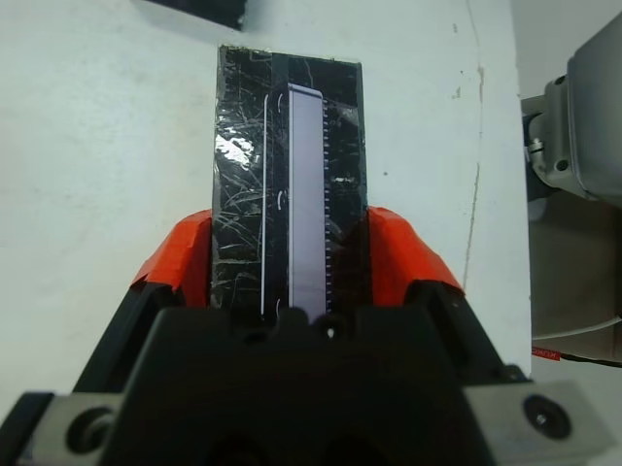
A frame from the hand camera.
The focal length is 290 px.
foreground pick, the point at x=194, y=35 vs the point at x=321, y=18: The point at x=194, y=35
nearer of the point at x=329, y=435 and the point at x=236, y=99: The point at x=329, y=435
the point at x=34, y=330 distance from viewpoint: 9.5 cm
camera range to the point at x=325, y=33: 15.4 cm
